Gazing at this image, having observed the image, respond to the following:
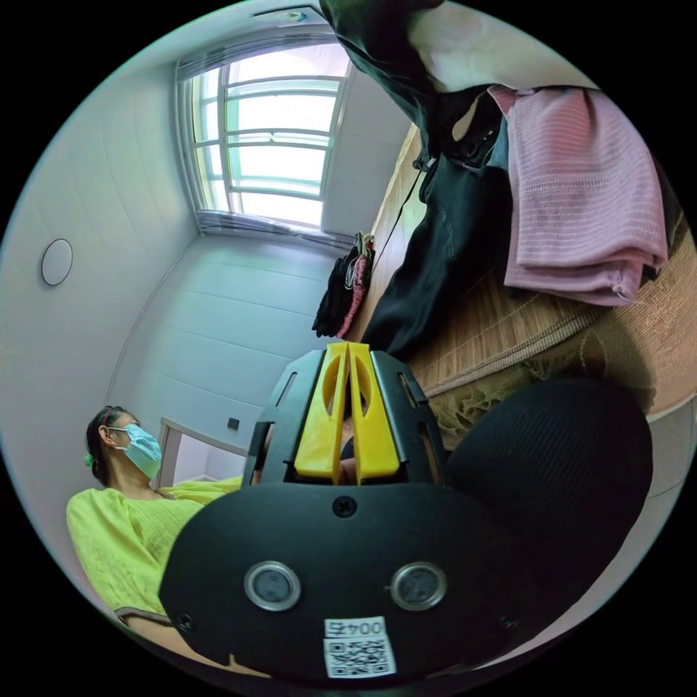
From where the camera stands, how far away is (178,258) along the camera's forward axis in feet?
7.222

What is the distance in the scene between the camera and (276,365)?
201.9 centimetres

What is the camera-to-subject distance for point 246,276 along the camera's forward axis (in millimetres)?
2340

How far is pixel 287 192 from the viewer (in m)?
2.007

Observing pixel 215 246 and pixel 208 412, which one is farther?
pixel 215 246

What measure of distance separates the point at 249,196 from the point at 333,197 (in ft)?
4.099

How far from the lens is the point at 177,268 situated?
2.149 metres

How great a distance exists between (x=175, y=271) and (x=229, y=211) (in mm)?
1173

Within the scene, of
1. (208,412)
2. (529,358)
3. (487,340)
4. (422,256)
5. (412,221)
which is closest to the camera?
(529,358)

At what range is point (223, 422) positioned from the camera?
1710 millimetres

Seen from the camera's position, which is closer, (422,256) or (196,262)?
(422,256)

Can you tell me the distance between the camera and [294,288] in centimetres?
241.6

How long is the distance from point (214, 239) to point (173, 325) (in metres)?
1.583

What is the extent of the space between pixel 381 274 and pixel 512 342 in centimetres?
74.2

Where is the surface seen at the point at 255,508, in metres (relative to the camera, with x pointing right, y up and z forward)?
(-0.026, -0.042, 0.042)

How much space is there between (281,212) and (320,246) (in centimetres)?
75.8

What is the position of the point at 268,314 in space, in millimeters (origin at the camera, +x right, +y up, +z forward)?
(-945, 463, 2212)

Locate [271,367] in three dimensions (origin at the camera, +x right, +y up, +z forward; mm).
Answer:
(-822, -125, 2001)

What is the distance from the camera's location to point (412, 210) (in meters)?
0.546

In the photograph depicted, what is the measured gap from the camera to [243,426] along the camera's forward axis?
175.1cm

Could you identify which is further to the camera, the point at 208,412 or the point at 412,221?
the point at 208,412

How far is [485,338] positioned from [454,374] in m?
0.059

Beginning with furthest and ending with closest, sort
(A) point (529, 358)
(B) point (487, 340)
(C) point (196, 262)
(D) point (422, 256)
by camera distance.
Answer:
(C) point (196, 262) → (D) point (422, 256) → (B) point (487, 340) → (A) point (529, 358)
